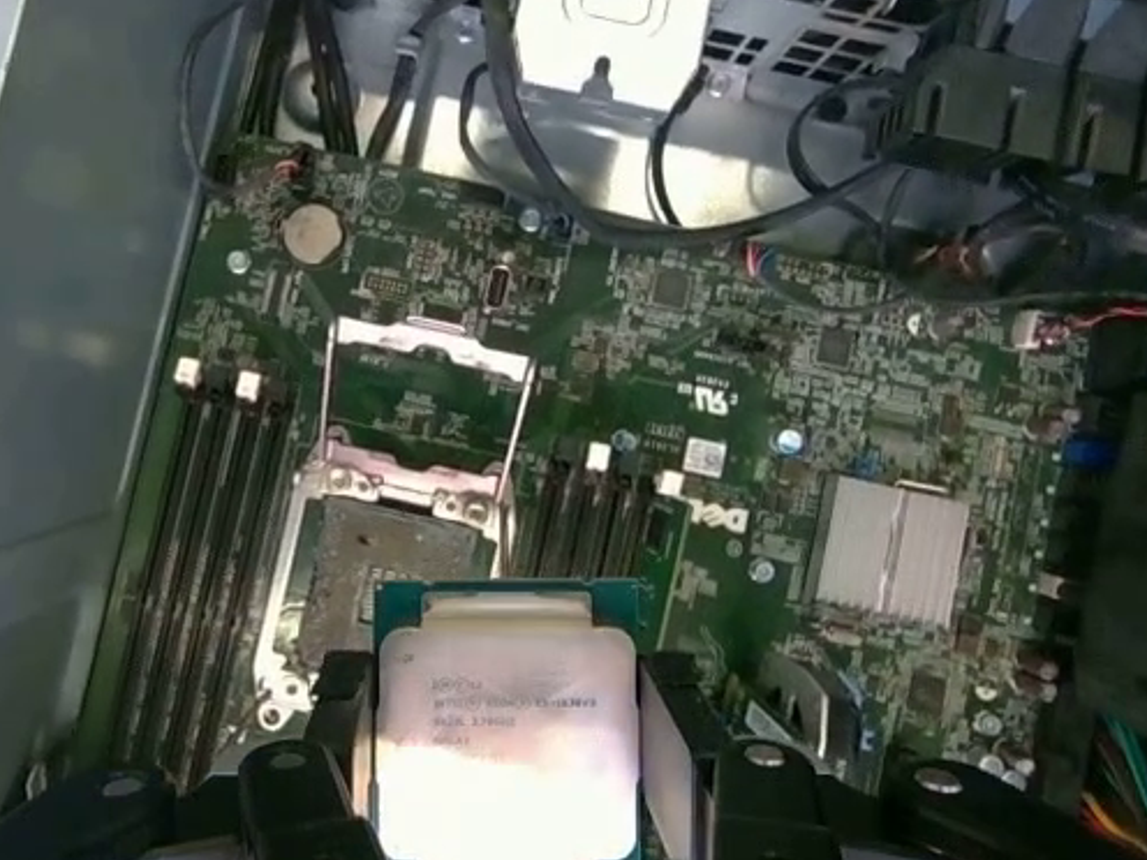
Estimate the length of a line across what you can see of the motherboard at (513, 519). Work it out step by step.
Real span ~ 30.2 cm
Opposite edges: (145, 444), (1033, 626)
Span in pixels = sqrt((1033 - 145)**2 + (626 - 444)**2) = 906 px
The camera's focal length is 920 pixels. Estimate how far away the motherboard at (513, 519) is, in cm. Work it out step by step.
Depth = focal length * real span / span in pixels = 920 * 30.2 / 906 = 30.7 cm
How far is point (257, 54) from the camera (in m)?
0.34
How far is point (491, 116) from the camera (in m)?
0.33
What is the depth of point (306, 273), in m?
0.31
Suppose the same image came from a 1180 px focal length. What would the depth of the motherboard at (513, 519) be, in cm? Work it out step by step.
Depth = focal length * real span / span in pixels = 1180 * 30.2 / 906 = 39.3 cm
